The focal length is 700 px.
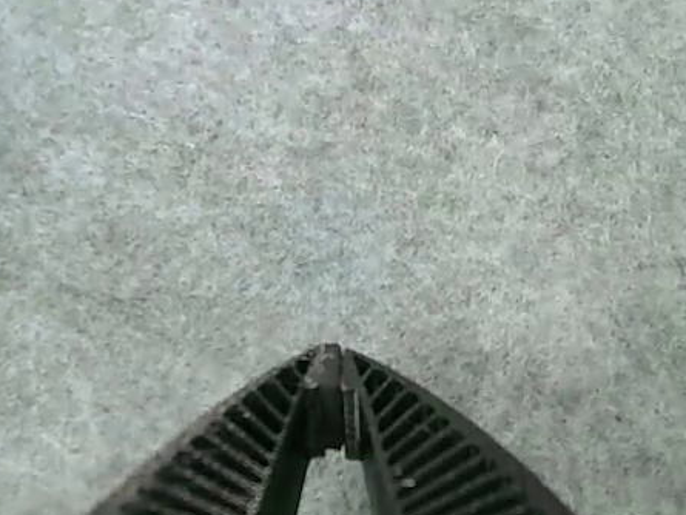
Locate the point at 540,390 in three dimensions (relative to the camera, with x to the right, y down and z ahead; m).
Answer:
(0.045, 0.031, 0.160)

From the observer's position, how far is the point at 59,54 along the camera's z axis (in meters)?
0.171

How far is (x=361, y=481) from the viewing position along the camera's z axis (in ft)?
0.500

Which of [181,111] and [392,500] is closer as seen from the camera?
[392,500]

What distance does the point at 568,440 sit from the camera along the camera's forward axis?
6.23 inches

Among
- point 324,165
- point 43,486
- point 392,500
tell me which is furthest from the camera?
point 324,165

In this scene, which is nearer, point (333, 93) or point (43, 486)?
point (43, 486)

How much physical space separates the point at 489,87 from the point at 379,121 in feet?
0.100

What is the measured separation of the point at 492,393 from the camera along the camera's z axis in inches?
6.27

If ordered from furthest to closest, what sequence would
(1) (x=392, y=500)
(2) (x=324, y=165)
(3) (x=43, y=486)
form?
(2) (x=324, y=165), (3) (x=43, y=486), (1) (x=392, y=500)

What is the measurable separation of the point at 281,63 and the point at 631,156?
92 millimetres

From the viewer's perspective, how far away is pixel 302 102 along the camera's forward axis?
6.83 inches

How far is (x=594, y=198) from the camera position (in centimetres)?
17.3

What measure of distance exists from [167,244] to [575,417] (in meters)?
0.101

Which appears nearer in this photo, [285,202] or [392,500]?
[392,500]

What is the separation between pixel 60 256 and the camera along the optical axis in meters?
0.159

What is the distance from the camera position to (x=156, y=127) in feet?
0.553

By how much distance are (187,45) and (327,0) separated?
3.8cm

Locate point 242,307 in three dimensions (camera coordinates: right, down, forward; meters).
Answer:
(-0.023, 0.011, 0.160)

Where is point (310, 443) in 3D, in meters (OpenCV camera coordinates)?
(-0.005, 0.031, 0.118)

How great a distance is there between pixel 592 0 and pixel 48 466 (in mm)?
175

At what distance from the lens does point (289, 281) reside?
16.2cm

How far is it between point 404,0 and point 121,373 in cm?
11.6
